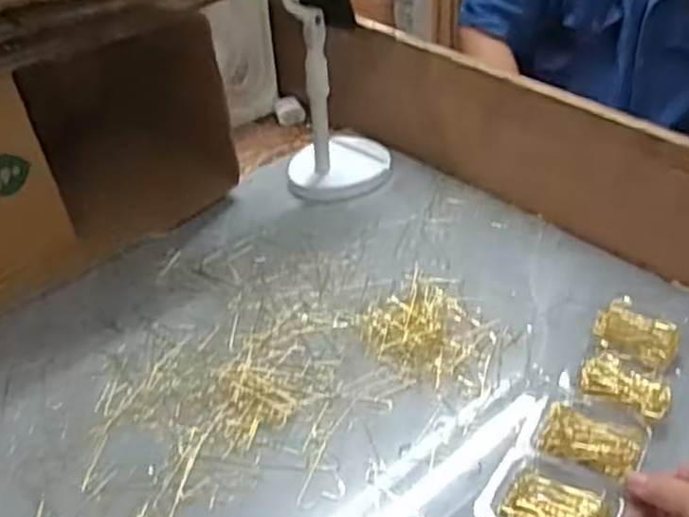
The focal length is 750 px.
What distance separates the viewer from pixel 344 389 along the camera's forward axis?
634 millimetres

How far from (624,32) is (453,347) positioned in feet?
2.468

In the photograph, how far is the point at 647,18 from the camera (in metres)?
1.163

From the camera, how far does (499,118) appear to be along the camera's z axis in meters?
0.803

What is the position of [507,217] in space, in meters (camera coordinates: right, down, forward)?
(0.182, -0.046, 0.828)

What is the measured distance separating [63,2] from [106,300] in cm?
27.6

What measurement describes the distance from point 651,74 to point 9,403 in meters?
1.032

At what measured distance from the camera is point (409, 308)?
0.690 metres

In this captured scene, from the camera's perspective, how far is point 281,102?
1110 mm

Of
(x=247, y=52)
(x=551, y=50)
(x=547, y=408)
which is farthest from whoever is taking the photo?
(x=551, y=50)

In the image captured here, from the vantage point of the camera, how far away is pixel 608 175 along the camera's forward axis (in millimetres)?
731

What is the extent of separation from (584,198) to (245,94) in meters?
0.523

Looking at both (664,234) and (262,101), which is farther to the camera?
(262,101)

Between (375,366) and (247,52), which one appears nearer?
(375,366)

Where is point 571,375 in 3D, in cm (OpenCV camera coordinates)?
(18.8, 9.7, 61.1)

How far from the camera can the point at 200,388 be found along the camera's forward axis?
645 mm

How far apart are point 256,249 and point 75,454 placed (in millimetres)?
289

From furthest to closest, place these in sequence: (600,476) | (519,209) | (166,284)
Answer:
1. (519,209)
2. (166,284)
3. (600,476)

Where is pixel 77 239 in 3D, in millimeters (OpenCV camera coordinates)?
(-280, -20, 808)

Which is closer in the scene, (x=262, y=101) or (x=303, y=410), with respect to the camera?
(x=303, y=410)

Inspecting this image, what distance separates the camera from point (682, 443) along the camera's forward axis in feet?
1.850

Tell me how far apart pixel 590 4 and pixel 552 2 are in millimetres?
61

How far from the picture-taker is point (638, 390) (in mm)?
579
